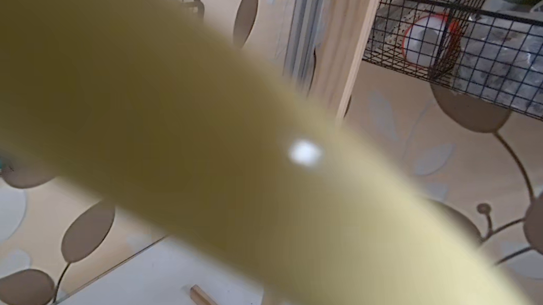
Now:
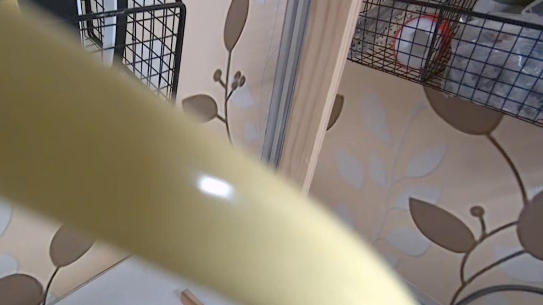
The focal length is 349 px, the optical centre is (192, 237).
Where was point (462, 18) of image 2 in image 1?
[471, 17]
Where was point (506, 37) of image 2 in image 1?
[515, 35]
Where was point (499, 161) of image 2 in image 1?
[506, 159]
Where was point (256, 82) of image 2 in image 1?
hidden
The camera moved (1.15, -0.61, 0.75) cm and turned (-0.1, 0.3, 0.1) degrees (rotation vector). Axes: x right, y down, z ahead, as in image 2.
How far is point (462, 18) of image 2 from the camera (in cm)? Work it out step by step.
Same point in image 1: (471, 17)
Lens distortion: small, but non-square pixels can throw off triangulation
Estimated depth ≈ 29.9 cm
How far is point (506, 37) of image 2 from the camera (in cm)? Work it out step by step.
Same point in image 1: (515, 35)
Lens distortion: small, but non-square pixels can throw off triangulation
Estimated depth ≈ 28.2 cm
